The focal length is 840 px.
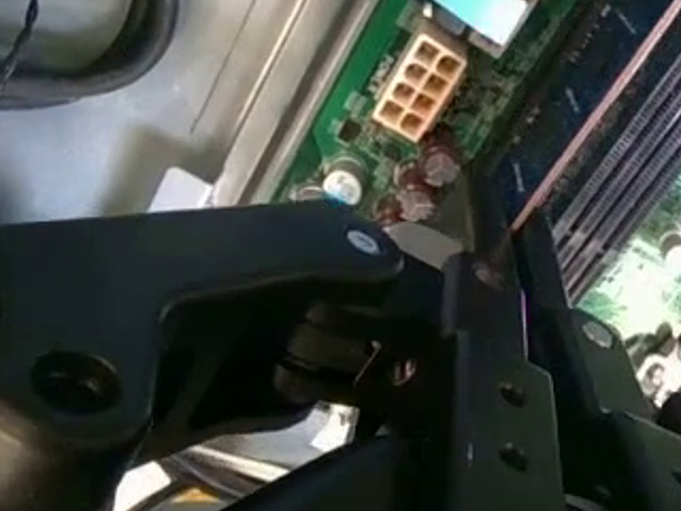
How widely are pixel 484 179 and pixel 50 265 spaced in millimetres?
93

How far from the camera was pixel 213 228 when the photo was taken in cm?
10.0

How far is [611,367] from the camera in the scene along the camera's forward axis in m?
0.11

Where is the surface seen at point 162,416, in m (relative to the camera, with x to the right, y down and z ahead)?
(-0.019, 0.018, 0.096)

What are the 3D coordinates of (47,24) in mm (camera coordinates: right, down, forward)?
(-59, -47, 181)

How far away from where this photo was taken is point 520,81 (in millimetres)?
158

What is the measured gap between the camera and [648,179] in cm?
16.1

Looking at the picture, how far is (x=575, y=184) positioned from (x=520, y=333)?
0.06 metres

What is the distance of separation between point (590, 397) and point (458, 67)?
0.07m

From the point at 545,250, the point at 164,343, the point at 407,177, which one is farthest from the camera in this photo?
the point at 407,177

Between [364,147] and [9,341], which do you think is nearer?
[9,341]

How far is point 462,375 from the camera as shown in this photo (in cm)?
9.1

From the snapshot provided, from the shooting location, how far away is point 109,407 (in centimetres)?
7.2

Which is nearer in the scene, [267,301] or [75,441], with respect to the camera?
[75,441]

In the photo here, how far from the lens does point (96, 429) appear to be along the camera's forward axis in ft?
0.23

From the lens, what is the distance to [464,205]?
0.15m

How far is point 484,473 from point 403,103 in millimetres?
90

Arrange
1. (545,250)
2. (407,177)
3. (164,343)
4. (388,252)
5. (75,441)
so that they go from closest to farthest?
(75,441) < (164,343) < (388,252) < (545,250) < (407,177)

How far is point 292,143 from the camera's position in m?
0.18

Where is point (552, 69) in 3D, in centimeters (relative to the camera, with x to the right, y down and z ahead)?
(3.9, -3.4, 15.1)

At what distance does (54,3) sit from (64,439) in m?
0.14

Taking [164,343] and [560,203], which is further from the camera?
[560,203]

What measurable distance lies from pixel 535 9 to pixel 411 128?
32 mm
